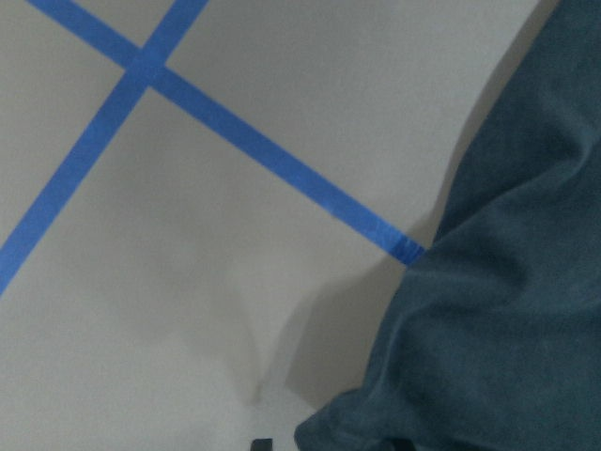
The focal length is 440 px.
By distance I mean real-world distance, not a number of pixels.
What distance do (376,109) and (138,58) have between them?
0.306ft

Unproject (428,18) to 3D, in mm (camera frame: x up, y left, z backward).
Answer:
(82, -50, -171)

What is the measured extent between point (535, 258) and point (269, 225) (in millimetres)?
98

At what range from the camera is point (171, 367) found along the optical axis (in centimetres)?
17.4

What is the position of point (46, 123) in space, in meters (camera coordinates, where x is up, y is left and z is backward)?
(0.040, 0.097, -0.166)

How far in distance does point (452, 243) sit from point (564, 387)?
0.07 metres

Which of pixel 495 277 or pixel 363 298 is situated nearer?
pixel 495 277

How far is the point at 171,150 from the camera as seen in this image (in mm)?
169

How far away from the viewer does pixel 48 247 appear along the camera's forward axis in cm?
16.9

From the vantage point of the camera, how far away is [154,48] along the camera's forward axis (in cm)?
16.6

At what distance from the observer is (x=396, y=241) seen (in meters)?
0.17

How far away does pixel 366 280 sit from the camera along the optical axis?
176 mm

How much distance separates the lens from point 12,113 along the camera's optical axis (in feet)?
0.54

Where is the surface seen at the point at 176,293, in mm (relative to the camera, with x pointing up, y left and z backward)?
(-26, 49, -172)

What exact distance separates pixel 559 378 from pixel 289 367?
0.10 meters

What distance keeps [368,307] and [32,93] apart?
0.15 m

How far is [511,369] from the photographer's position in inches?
6.31

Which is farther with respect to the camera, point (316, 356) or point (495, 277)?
point (316, 356)

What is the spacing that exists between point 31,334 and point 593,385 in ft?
0.71

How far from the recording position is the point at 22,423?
172 millimetres
